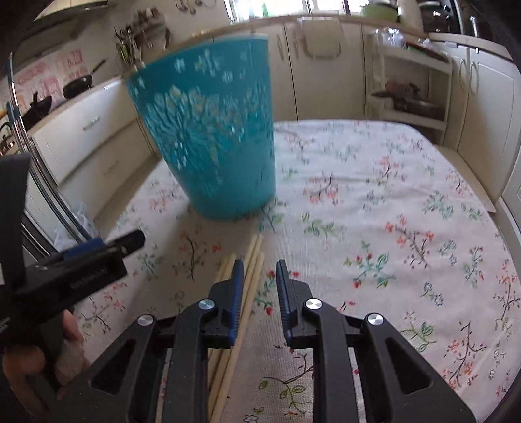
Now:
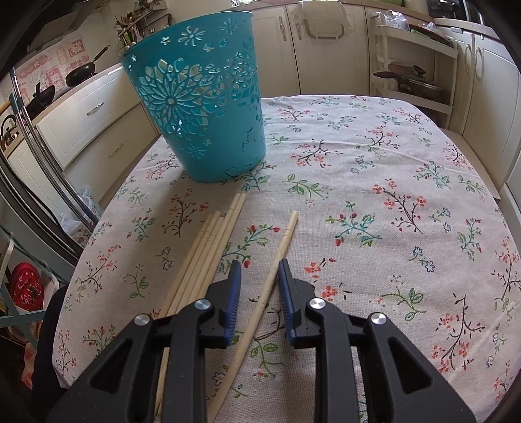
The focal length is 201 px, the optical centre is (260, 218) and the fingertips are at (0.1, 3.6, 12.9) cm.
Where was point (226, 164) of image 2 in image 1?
[238, 202]
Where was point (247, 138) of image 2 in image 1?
[261, 175]
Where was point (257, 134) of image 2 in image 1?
[270, 170]
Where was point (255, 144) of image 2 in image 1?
[268, 181]
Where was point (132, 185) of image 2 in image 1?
[133, 216]
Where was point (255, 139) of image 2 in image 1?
[268, 176]
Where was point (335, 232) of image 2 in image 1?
[354, 275]
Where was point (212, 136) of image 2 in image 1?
[225, 173]
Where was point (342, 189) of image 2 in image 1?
[356, 229]
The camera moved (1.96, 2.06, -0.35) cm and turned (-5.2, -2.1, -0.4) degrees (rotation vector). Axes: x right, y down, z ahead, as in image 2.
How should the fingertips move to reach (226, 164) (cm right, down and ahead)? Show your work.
Same point in image 1: (238, 202)
Lens distortion: too large to triangulate
Estimated depth ≈ 18.6 cm
Right of the camera ≈ -3.3 cm
Down from the camera ≈ -5.1 cm
Offset = (right, down, depth) - fingertips = (-3.3, -5.1, 18.6) - (0.1, 3.6, 12.9) = (-3.4, -8.7, 5.7) cm
Between the fingers? no
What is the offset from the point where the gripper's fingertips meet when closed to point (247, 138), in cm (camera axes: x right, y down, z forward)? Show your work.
Same point in image 1: (261, 175)
Lens distortion: small
Corrected for the turn = (261, 175) rotated by (5.2, 2.1, 0.4) degrees = (269, 155)
Disparity in x = 269 - 247 = 22 px
Pixels from centre = 269 - 260 = 9 px
Depth = (focal length · move right - pixels from centre · move ahead) / disparity = (201 · 1.96 - 9 · (-0.35)) / 22 = (393.96 - (-3.15)) / 22 = 397.11 / 22 = 18.1 cm
Right of the camera ≈ -1.2 cm
Down from the camera ≈ -7.6 cm
Offset = (right, down, depth) - fingertips = (-1.2, -7.6, 18.1) - (0.1, 3.6, 12.9) = (-1.3, -11.2, 5.2) cm
Between the fingers? no
